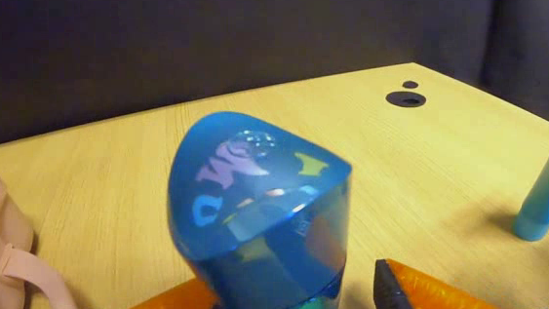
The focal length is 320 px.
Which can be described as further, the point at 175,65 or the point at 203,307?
the point at 175,65

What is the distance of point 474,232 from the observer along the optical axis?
0.192m

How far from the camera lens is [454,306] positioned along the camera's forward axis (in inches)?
3.44

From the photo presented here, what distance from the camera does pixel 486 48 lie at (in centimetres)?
53.1

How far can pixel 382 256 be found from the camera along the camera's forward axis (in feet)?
0.625

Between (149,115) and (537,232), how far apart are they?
43.3 centimetres

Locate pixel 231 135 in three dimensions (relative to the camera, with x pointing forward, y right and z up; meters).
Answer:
(0.074, -0.010, 0.005)

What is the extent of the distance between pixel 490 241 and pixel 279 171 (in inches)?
7.95

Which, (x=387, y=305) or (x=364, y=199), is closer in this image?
(x=387, y=305)

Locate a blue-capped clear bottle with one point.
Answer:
[264,234]

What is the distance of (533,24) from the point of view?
0.419 m

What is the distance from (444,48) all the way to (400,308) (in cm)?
55.8

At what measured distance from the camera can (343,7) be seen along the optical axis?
386 mm

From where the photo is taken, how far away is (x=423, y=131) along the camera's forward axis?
31.6cm

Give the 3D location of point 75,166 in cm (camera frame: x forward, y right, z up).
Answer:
(30.1, -22.3, -2.1)

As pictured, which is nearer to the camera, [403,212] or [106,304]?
[106,304]

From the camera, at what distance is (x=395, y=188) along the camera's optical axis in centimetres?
24.6

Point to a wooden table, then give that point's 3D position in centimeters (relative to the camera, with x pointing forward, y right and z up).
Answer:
(129, 196), at (26.2, -13.1, -4.5)

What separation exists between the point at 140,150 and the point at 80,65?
0.488 ft
